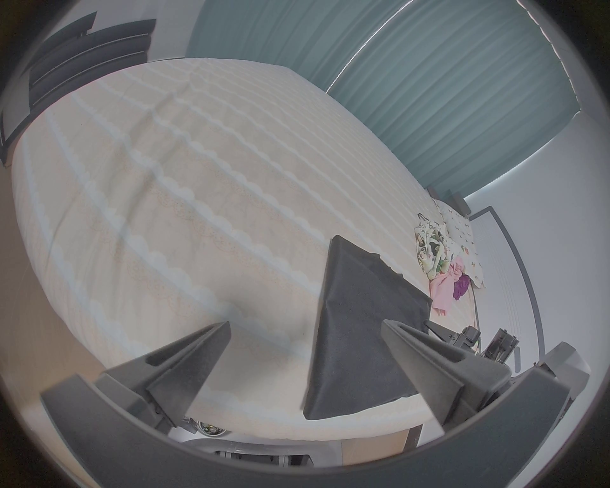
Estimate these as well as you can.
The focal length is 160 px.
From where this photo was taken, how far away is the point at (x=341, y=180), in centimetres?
36.1 centimetres
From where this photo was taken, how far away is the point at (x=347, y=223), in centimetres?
30.2 centimetres
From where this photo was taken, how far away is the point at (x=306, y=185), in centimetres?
28.3 centimetres
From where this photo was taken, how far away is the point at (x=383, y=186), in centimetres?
52.0 centimetres
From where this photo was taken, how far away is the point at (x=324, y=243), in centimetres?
24.6 centimetres
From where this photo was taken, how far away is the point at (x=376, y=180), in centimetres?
50.3 centimetres
